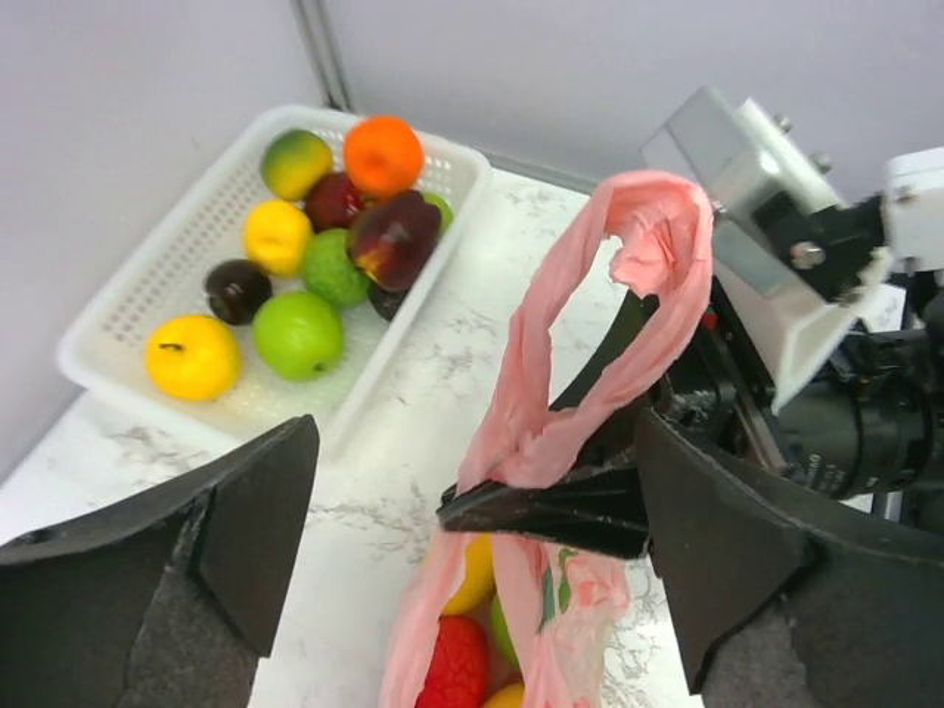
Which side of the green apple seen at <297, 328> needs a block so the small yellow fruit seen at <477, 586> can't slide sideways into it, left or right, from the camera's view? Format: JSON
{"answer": "right"}
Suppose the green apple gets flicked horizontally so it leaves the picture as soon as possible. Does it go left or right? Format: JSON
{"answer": "left"}
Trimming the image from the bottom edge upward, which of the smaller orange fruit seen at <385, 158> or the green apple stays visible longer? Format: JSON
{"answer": "the smaller orange fruit"}
